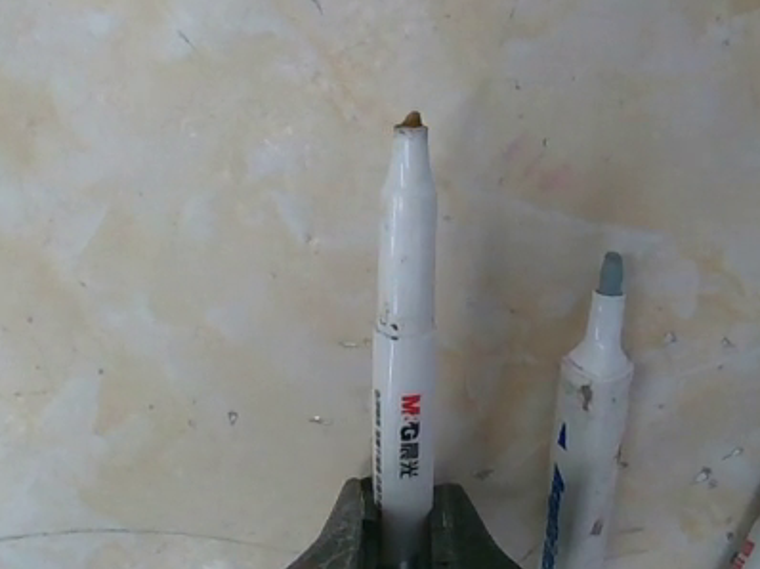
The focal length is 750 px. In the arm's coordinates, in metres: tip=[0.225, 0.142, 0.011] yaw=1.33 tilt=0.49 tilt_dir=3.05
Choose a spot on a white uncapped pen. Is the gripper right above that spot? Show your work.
White uncapped pen: pixel (405, 401)
Spot straight below the gripper: (416, 489)
Error right in the picture ≈ 0.000 m
Error up in the picture ≈ 0.029 m
Picture right, in the arm's axes = (cos(yaw), sin(yaw)) = (cos(1.33), sin(1.33)) = (0.238, 0.971)
Picture up, in the arm's axes = (-sin(yaw), cos(yaw)) = (-0.971, 0.238)
Move = error right × picture right + error up × picture up = 0.000 × (0.238, 0.971) + 0.029 × (-0.971, 0.238) = (-0.028, 0.007) m
Goal = tip + move = (0.225, 0.142) + (-0.028, 0.007) = (0.197, 0.149) m
Distance to move = √((-0.028)² + 0.007²) = 0.029 m
Lined up (within 0.02 m)? 0.029 ≥ 0.02, so no
